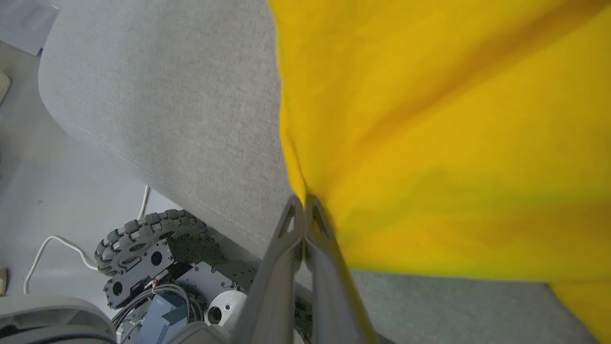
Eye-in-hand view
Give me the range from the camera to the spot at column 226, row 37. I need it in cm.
16.9 cm
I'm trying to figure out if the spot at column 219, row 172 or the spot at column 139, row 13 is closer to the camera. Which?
the spot at column 219, row 172
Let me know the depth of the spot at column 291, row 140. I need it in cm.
13.3 cm
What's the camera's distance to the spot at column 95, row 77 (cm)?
22.5 cm
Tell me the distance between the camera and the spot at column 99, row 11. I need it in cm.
24.1 cm
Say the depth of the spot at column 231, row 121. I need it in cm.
16.7 cm
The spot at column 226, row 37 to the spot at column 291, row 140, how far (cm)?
10.0 cm
